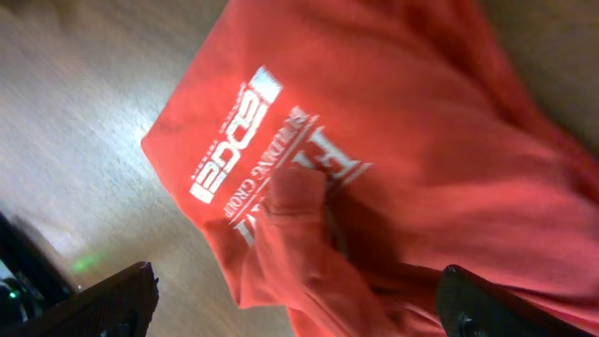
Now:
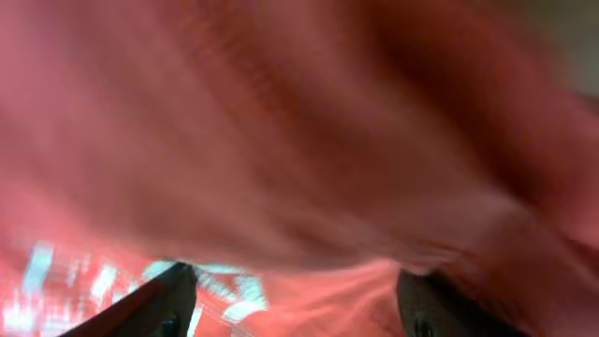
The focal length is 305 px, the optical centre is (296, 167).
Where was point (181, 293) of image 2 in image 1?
on the gripper
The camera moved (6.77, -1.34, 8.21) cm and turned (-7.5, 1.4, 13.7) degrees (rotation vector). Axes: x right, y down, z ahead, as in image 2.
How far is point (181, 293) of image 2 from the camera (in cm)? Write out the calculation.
In image 1: it moves with the camera, so can't triangulate
Estimated depth ≈ 8.3 cm
